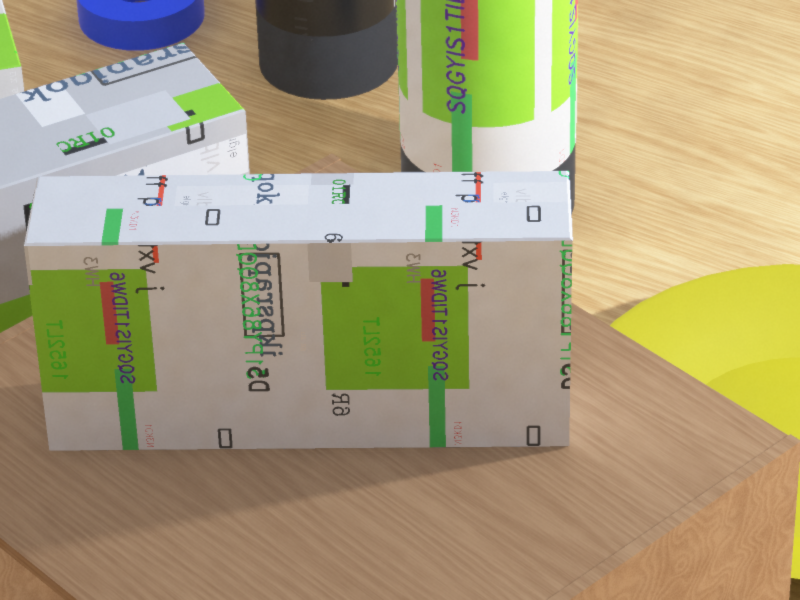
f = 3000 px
Distance from camera to the box located at (303,310): does it exceed 19 inches?

yes

how far away is the spot at (607,256) from the camera in this shot
No need to be exact.

about 59 inches

Is the separation between the spot at (573,189) and the camera under 30 inches?

no

Is the spot at (233,126) nearer than 20 inches to the camera or not?

no

Please tell me the depth of the spot at (275,353) as seen from the camera. No need to be exact.

about 41 inches

Give the depth of the spot at (54,235) relative to the camera. No need to be exact.

about 40 inches

Where along the depth axis is the spot at (721,517), counting from the camera? No need to be exact.

about 41 inches

